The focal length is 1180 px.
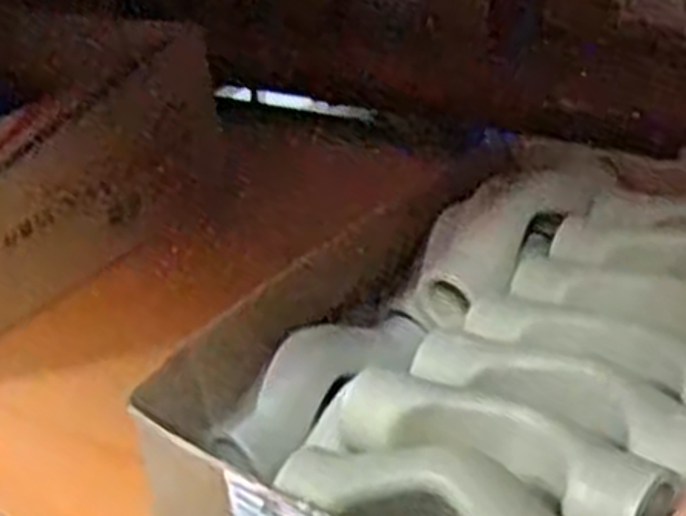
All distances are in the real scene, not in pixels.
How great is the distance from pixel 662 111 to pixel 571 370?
659 mm

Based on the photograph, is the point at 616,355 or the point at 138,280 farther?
the point at 138,280

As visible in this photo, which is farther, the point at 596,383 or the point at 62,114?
the point at 62,114

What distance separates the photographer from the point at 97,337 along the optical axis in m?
0.754

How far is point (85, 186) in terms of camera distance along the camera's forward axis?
0.732 metres

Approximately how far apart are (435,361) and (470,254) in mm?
85

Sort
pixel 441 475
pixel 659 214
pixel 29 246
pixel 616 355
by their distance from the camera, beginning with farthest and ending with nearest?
pixel 29 246, pixel 659 214, pixel 616 355, pixel 441 475

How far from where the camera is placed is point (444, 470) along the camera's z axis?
0.389 meters

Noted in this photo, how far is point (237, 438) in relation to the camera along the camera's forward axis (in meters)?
0.455

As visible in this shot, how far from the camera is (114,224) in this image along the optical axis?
750 mm

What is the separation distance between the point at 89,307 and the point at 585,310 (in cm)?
37.3

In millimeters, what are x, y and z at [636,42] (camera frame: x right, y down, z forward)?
(248, -183, 1018)

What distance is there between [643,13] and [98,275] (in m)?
0.527

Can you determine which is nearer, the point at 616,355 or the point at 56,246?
the point at 616,355

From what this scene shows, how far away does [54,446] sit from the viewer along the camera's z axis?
75.1 centimetres

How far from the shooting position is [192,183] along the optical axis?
79.3cm

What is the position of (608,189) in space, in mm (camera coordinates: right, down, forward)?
(124, -32, 564)

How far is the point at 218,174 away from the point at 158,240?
0.069 m

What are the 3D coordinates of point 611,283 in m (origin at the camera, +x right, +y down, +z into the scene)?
(0.106, 0.010, 0.480)

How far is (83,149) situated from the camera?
725 millimetres

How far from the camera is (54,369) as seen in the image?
2.398 ft

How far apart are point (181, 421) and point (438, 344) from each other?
107mm

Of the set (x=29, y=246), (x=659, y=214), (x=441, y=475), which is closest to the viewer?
(x=441, y=475)
